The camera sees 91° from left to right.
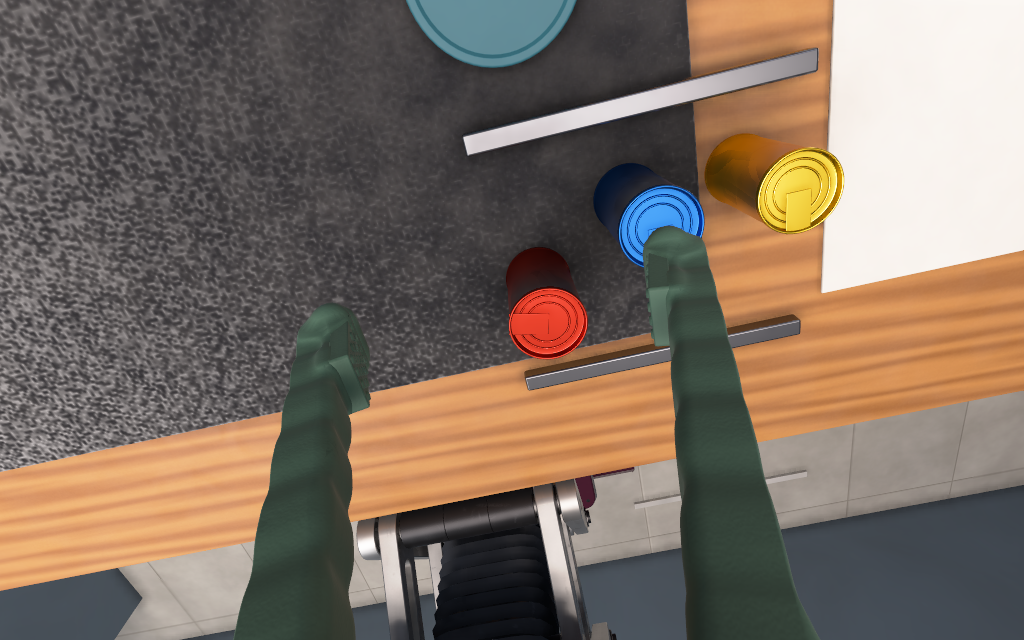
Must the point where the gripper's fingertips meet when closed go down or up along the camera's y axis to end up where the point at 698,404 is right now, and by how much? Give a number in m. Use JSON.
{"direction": "down", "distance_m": 0.023}

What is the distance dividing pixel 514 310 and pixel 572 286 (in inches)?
1.71

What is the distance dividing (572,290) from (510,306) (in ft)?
0.129

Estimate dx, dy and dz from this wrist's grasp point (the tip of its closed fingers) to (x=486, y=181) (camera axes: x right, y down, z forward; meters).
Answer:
(-0.014, -0.086, 0.168)

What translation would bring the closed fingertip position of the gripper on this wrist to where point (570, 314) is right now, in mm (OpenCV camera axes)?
(39, 5, 129)

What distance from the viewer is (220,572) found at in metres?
1.558

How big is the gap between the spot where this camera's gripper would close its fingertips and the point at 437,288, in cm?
20.8

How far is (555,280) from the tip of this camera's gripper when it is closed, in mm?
136

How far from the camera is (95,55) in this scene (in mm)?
302

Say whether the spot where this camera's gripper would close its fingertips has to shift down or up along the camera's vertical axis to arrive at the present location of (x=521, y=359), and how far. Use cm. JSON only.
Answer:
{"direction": "down", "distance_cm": 3.9}

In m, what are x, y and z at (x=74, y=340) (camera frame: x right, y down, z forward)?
(-0.332, 0.016, 0.383)

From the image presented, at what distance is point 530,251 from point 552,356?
3.38 inches

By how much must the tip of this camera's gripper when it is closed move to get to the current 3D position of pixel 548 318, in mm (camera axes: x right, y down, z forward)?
(26, 7, 127)

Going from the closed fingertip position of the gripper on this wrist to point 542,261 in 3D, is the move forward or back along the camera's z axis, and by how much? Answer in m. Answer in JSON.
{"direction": "forward", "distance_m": 0.162}

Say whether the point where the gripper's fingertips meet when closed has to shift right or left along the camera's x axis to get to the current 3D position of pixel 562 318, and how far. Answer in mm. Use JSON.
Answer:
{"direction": "right", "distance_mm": 34}

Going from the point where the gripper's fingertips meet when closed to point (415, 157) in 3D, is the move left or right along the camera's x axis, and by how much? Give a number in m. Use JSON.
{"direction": "left", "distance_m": 0.060}

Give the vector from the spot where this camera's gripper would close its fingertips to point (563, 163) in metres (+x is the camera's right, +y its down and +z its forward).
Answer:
(0.038, -0.097, 0.165)

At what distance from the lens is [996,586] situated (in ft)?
4.198

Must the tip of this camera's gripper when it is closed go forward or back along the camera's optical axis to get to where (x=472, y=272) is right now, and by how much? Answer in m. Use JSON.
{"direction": "forward", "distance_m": 0.196}

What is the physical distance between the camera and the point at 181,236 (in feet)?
1.152
